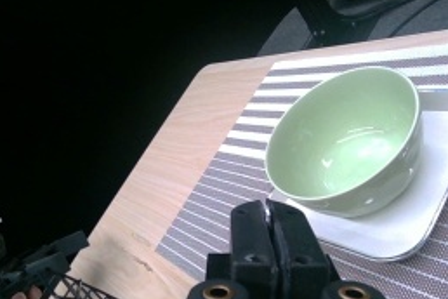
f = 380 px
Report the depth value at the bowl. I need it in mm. 333 mm.
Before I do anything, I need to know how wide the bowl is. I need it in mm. 117 mm.
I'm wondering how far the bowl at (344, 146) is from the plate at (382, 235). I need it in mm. 90 mm.
